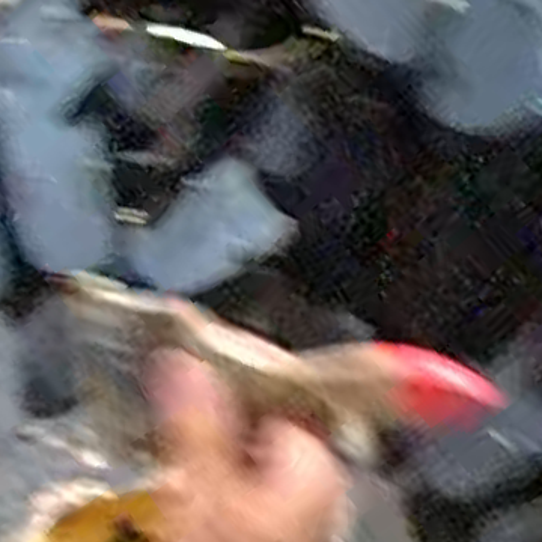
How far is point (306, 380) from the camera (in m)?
0.381
